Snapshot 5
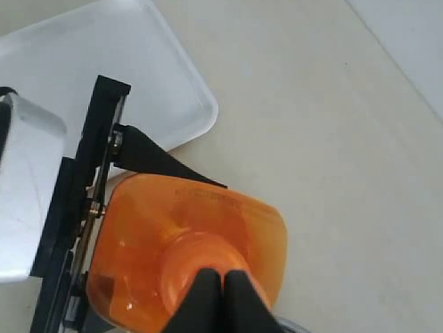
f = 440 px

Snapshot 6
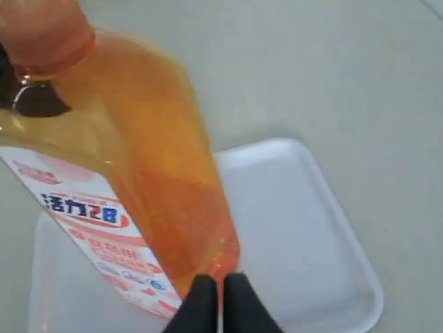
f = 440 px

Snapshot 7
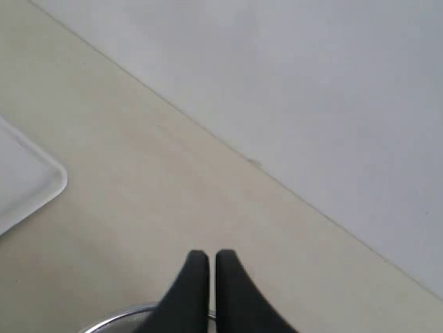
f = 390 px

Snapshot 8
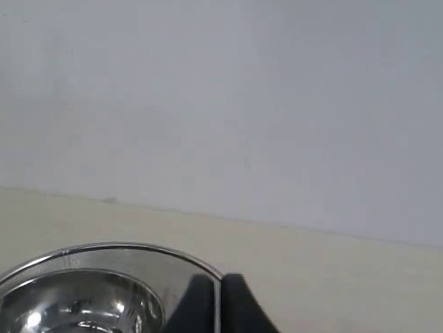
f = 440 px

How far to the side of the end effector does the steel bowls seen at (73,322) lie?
11.5 centimeters to the left
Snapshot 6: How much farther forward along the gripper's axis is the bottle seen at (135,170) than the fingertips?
approximately 7.4 centimeters
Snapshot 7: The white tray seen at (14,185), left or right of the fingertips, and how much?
20.4 centimeters to the left
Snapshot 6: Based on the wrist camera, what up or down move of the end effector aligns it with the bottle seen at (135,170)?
1.5 centimeters up
